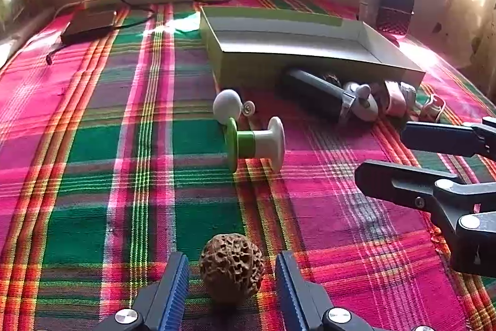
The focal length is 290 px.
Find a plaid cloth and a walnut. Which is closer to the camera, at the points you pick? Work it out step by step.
Plaid cloth: at (86, 167), depth ≈ 17.8 cm
Walnut: at (232, 270), depth ≈ 11.4 cm
Compare the depths: 11.4 < 17.8
Closer: walnut
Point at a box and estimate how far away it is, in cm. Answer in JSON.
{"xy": [253, 44], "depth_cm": 31.7}
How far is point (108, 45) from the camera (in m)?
0.301
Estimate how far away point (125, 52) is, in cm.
29.0
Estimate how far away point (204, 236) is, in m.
0.153
